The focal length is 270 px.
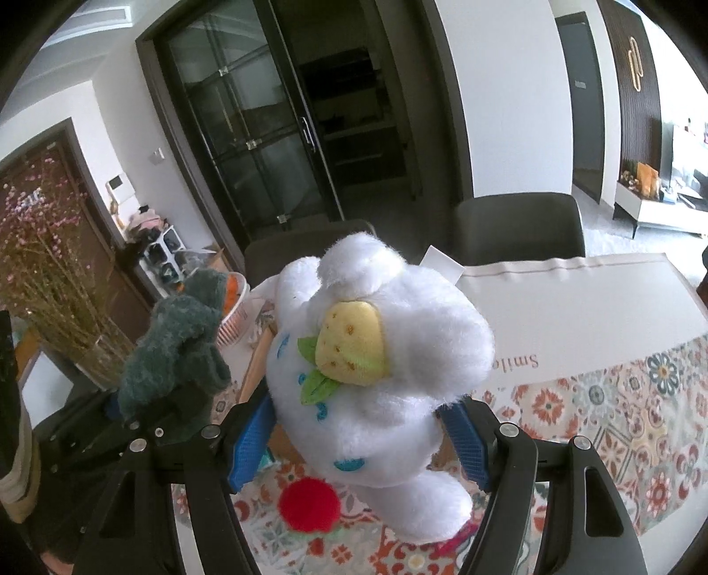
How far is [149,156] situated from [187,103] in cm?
42.6

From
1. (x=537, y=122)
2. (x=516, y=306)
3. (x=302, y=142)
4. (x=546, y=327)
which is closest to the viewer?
(x=546, y=327)

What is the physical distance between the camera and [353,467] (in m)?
0.078

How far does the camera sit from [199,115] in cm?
111.6

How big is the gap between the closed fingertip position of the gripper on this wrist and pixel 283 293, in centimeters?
5.8

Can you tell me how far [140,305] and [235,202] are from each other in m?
1.118

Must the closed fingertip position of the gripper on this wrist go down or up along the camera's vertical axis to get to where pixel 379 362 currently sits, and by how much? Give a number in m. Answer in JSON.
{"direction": "up", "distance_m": 0.021}

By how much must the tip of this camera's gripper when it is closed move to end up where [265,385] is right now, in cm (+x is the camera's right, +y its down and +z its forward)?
(-3.8, -0.4, -2.7)

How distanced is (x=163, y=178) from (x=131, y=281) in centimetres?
81.3

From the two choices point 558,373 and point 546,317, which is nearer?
point 558,373

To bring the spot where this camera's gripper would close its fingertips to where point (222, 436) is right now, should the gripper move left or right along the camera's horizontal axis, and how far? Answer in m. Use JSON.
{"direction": "left", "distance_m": 0.044}

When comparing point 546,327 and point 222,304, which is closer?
point 222,304

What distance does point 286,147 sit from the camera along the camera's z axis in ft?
4.124

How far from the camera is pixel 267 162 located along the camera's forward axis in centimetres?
132.8

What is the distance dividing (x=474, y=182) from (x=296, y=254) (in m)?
1.002

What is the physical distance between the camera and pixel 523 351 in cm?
37.5

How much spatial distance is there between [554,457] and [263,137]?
1.618 meters

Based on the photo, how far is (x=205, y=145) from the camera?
1.242 meters

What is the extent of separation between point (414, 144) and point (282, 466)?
151.9 centimetres

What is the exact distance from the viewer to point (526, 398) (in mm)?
320

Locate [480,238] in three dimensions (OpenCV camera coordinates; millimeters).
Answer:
(279, -151, 567)

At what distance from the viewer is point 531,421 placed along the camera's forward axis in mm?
293

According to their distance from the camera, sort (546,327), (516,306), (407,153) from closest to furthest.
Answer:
(546,327)
(516,306)
(407,153)

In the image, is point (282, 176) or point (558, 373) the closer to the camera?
point (558, 373)

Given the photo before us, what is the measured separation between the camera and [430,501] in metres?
0.085

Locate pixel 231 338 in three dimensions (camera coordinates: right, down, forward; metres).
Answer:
(-0.283, 0.076, 0.559)

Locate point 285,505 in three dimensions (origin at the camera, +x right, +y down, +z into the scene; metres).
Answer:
(-0.084, 0.231, 0.244)
